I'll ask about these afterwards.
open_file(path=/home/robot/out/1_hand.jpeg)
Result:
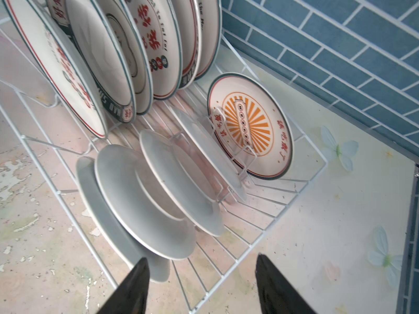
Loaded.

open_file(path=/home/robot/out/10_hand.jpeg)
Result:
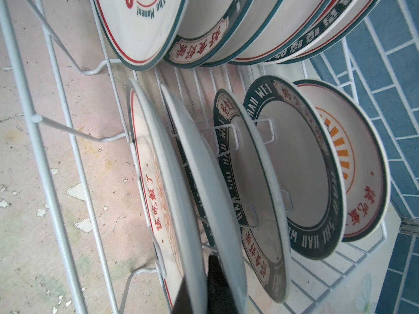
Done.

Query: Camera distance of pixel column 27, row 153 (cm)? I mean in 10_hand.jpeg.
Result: 17.2
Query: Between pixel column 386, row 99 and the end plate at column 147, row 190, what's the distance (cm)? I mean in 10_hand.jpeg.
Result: 50.4
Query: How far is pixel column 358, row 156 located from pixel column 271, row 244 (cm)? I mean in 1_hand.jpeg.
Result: 30.9
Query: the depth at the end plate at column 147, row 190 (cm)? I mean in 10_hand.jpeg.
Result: 18.9
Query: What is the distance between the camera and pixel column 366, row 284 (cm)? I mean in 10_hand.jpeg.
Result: 42.1
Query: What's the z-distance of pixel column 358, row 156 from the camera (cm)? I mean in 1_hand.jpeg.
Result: 45.4
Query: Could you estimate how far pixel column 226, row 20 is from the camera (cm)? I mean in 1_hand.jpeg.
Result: 44.5
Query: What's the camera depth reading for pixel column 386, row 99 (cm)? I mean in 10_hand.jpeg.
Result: 39.4
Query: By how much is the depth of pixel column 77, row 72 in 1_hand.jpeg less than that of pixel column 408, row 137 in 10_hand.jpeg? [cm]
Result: 23.0
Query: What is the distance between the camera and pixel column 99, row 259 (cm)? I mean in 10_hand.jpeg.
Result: 18.9
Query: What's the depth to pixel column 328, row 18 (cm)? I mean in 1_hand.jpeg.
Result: 35.8
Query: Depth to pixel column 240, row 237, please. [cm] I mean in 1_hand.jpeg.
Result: 34.2
